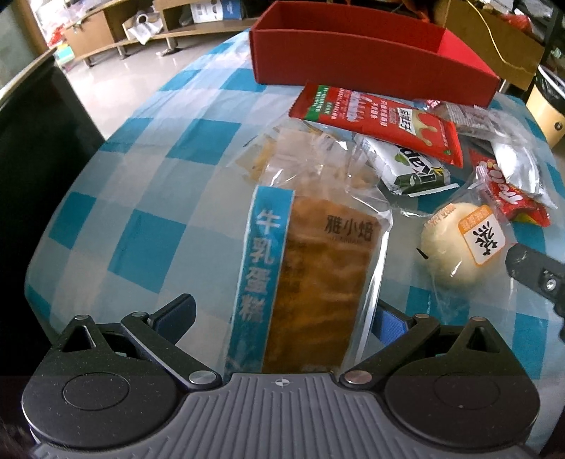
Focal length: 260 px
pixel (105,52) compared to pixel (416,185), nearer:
Pixel (416,185).
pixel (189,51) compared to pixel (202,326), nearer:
Pixel (202,326).
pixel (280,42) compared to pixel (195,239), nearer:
Pixel (195,239).
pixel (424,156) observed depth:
6.6in.
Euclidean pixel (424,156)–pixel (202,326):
7.5in.
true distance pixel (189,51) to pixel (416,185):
46.7in.
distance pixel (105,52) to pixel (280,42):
67.5in.
